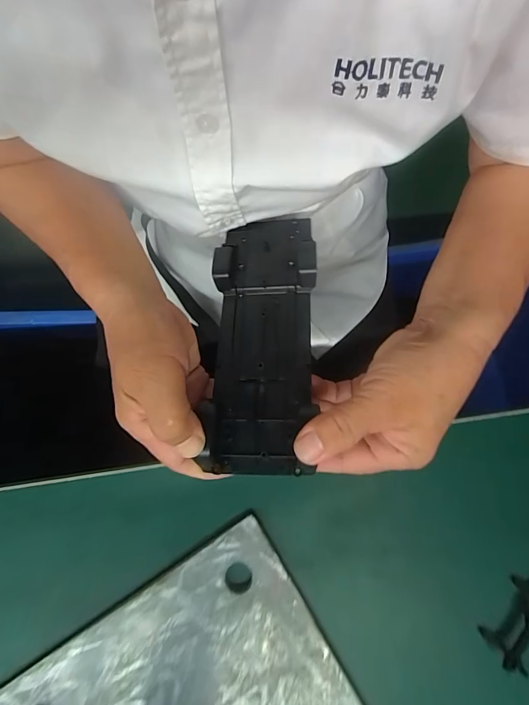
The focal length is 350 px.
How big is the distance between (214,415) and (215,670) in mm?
160

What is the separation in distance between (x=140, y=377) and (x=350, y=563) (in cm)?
19.2

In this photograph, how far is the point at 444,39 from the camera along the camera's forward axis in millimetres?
150

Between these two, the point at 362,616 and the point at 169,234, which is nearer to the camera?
the point at 362,616

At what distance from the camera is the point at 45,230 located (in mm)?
275

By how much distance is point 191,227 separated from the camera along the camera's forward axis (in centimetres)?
29.3

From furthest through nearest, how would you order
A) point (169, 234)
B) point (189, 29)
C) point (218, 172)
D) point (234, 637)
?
point (169, 234), point (234, 637), point (218, 172), point (189, 29)

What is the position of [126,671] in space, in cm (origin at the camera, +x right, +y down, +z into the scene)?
(-8.6, 19.9, 24.6)

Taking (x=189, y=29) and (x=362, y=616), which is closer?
(x=189, y=29)

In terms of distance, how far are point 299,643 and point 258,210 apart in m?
0.30

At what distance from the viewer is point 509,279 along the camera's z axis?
8.29 inches

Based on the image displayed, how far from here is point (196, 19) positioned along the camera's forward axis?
15.0 centimetres

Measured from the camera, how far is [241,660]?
24.5cm

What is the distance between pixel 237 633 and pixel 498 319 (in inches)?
10.15

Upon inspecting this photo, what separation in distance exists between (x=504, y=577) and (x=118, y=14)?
0.41m

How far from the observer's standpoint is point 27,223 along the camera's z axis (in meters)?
0.28

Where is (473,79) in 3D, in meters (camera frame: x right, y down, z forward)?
(0.115, -0.151, 0.175)

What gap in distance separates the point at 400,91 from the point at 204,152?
11.8 cm

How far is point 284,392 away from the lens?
0.797 ft

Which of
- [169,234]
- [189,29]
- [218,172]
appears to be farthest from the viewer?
[169,234]

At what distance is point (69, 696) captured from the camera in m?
0.24

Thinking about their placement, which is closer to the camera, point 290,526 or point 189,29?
point 189,29

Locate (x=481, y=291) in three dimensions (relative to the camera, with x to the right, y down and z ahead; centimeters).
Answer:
(13.4, -3.9, 20.9)
